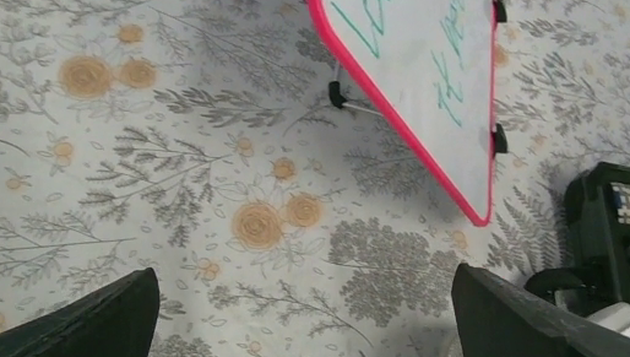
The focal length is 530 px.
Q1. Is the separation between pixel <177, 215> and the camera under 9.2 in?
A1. No

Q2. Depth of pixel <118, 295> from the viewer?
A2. 118 mm

